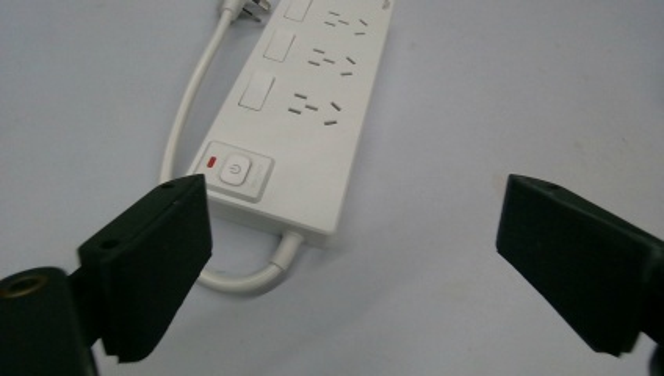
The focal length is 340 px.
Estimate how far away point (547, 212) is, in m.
0.082
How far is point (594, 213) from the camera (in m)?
0.073
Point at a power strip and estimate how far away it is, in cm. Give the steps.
Pixel: (274, 155)
Endpoints: (231, 91), (363, 125)
Span in the image = √((363 - 231)² + (125 - 91)²) = 136 px
Actual span ≈ 8.4 cm
Distance from the camera = focal length × actual span / span in the image = 340 × 8.4 / 136 = 21.0 cm
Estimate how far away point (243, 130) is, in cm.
19.8
